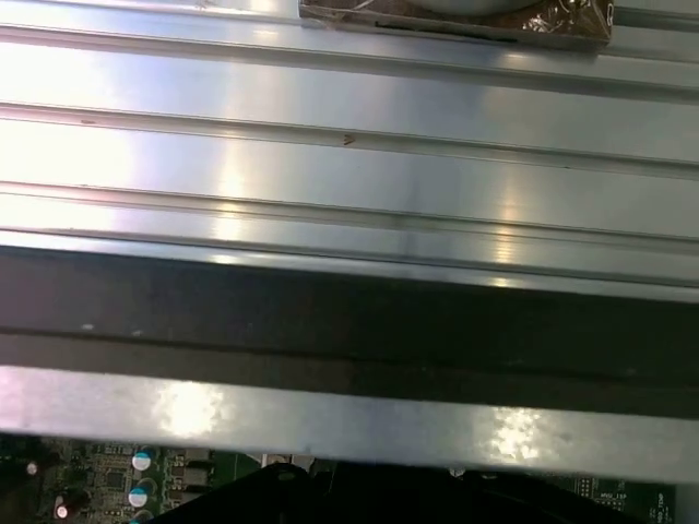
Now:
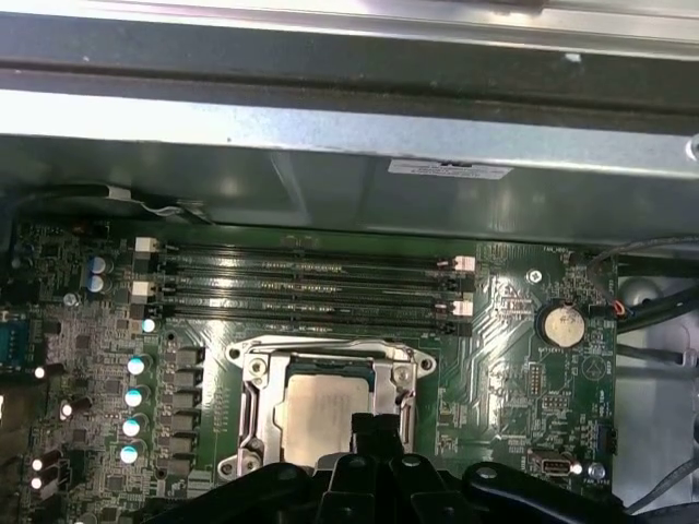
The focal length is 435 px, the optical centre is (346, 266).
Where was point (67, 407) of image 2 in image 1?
[62, 509]
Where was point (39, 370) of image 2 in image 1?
[32, 466]
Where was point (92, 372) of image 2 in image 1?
[91, 463]
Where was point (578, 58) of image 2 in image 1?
moved
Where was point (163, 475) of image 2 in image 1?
out of view
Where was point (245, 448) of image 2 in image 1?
out of view
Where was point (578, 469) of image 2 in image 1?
out of view
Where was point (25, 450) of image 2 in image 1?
out of view
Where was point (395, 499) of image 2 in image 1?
on the gripper
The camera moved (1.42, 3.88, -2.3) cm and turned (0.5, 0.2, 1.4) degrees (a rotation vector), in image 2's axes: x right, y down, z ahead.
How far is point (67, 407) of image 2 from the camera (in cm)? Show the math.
Same point in image 1: (62, 509)
Lens distortion: small
With the camera's turn undone = (62, 509) rotated by (-0.5, -0.2, -1.4) degrees = (65, 522)
Disparity in y = 522 - 407 = 115 px
Pixels from centre = 522 - 266 = 256 px
Depth = (focal length · move down - pixels from centre · move ahead) / disparity = (435 · 3.88 - 256 · (-2.3)) / 115 = (1687.8 - (-588.8)) / 115 = 2276.6 / 115 = 19.8 cm
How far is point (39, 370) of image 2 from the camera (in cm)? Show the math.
Same point in image 1: (32, 466)
Lens distortion: small
With the camera's turn undone = (32, 466) rotated by (-0.5, -0.2, -1.4) degrees = (33, 479)
Disparity in y = 479 - 370 = 109 px
Pixels from centre = 479 - 266 = 213 px
Depth = (focal length · move down - pixels from centre · move ahead) / disparity = (435 · 3.88 - 213 · (-2.3)) / 109 = (1687.8 - (-489.9)) / 109 = 2177.7 / 109 = 20.0 cm
